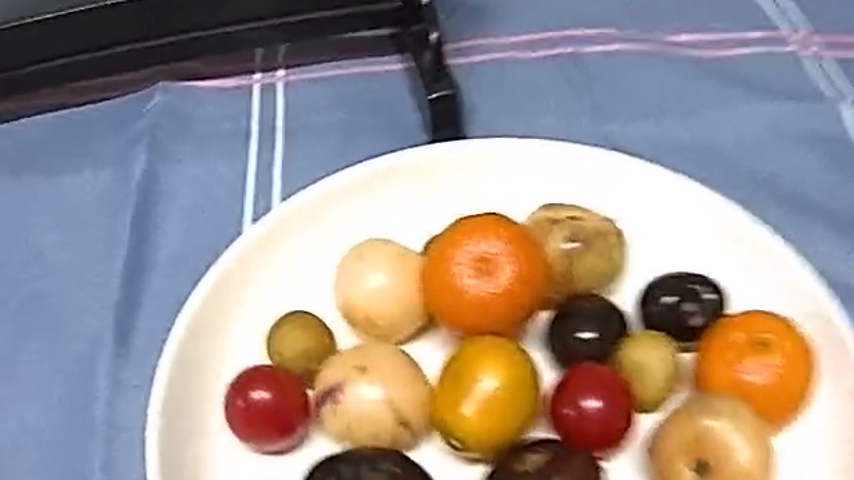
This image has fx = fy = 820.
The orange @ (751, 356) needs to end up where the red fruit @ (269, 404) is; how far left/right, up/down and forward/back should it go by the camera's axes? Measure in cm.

16.5 to the left, then 1.5 down, then 1.0 back

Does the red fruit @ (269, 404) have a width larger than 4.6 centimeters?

No.

